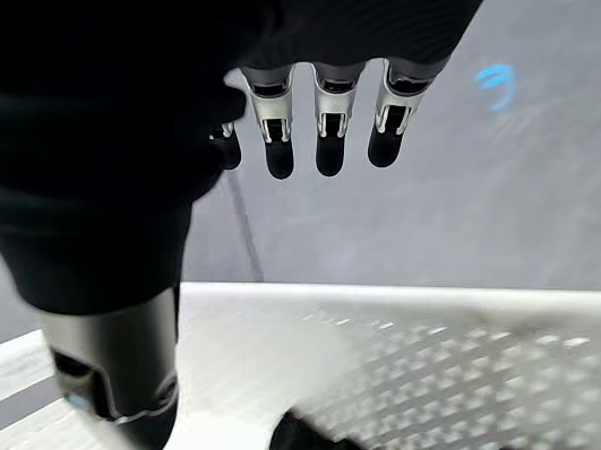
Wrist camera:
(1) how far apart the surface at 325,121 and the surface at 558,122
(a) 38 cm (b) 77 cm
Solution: a
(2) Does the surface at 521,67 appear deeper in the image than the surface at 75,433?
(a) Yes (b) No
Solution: a
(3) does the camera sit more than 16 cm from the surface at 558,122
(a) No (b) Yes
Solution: b
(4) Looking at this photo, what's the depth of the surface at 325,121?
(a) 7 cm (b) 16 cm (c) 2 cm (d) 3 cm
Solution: b
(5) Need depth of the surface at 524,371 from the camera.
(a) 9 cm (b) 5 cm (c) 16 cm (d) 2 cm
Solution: c
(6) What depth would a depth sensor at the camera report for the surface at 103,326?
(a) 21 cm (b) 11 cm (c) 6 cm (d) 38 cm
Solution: c
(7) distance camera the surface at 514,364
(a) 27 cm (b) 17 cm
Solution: b
